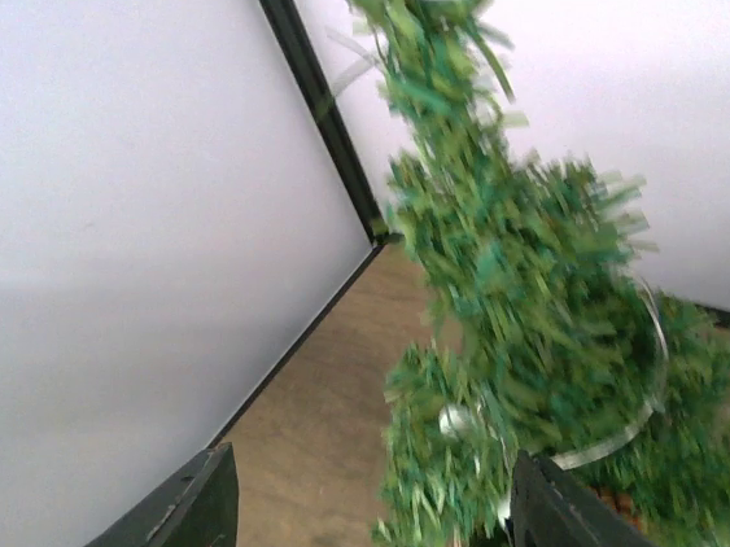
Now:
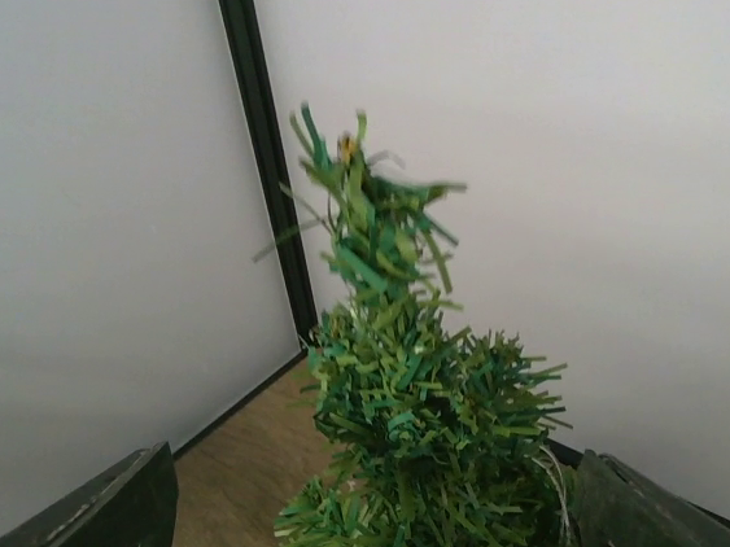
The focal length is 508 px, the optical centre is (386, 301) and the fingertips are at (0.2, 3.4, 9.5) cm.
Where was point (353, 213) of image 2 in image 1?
[402, 38]
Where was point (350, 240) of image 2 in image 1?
[404, 73]
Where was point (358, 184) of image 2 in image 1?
[402, 2]
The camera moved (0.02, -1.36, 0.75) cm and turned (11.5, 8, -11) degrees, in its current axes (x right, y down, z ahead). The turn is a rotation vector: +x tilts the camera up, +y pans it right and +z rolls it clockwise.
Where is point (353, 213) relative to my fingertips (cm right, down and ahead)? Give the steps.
Same point in image 1: (402, 38)
Lens distortion: small
Corrected for the turn = (402, 38) rotated by (-11.5, -8, 11) degrees = (369, 157)
Parallax in y = 157 - 213 = -56 px
Pixels from centre = 157 - 301 = -144 px
Depth = (focal length * move down - pixels from centre * move ahead) / parallax = (508 * (-1.36) - (-144) * 0.75) / (-56) = (-690.88 - (-108)) / (-56) = -582.88 / (-56) = 10.4 cm
Right of the camera = (x - centre x) * depth / focal length = (353 - 386) * 10.4 / 508 = -0.7 cm
Down from the camera = (y - centre y) * depth / focal length = (213 - 301) * 10.4 / 508 = -1.8 cm
Offset = (right, down, depth) - fingertips = (-0.7, -1.8, 10.4) - (0.2, 3.4, 9.5) = (-0.9, -5.2, 0.9) cm
Is that point where the fingertips would close? no
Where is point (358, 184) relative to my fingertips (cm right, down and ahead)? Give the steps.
Same point in image 1: (402, 2)
Lens distortion: small
Corrected for the turn = (402, 2) rotated by (-11.5, -8, 11) degrees = (375, 127)
Parallax in y = 127 - 184 = -57 px
Pixels from centre = 127 - 301 = -174 px
Depth = (focal length * move down - pixels from centre * move ahead) / parallax = (508 * (-1.36) - (-174) * 0.75) / (-57) = (-690.88 - (-130.5)) / (-57) = -560.38 / (-57) = 9.8 cm
Right of the camera = (x - centre x) * depth / focal length = (358 - 386) * 9.8 / 508 = -0.5 cm
Down from the camera = (y - centre y) * depth / focal length = (184 - 301) * 9.8 / 508 = -2.3 cm
Offset = (right, down, depth) - fingertips = (-0.5, -2.3, 9.8) - (0.2, 3.4, 9.5) = (-0.7, -5.7, 0.3) cm
Is that point where the fingertips would close? no
